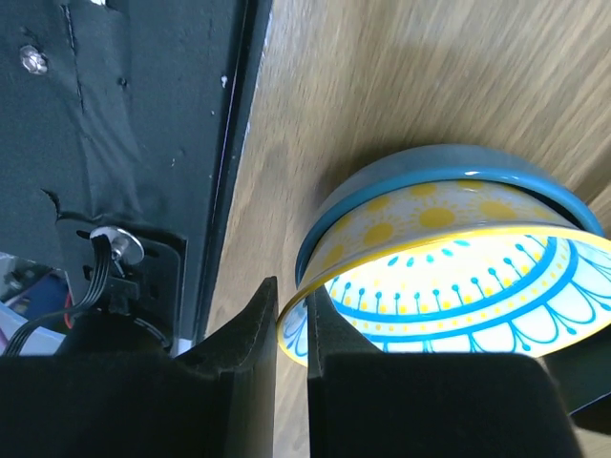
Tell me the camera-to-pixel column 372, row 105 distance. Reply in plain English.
Somewhere near 14.8 cm.
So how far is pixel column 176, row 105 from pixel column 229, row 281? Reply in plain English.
11.4 cm or so.
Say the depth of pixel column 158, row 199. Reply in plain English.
Approximately 19.5 cm.
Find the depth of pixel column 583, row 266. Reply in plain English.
Around 13.8 cm.
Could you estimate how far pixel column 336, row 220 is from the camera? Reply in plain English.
It's 13.6 cm away.
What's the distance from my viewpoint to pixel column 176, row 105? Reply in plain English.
Depth: 15.8 cm.
